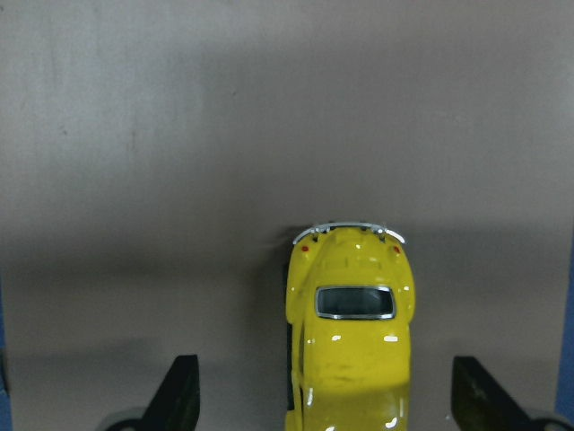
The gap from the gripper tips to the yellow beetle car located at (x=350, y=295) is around 4 centimeters.
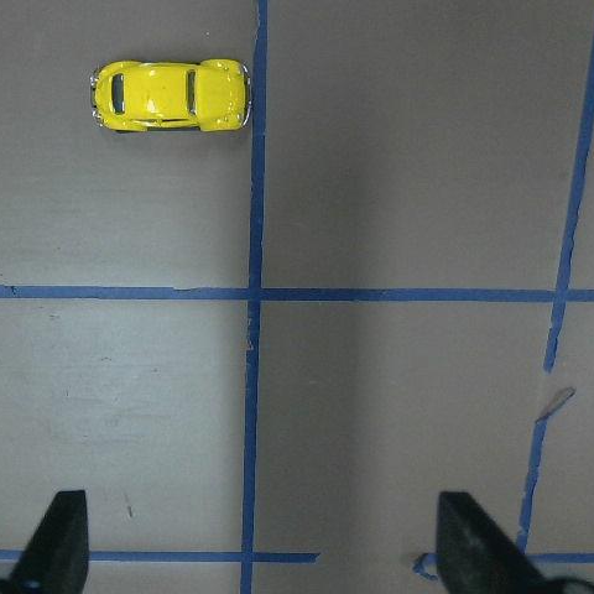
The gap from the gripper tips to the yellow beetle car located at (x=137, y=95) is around 31 centimeters.
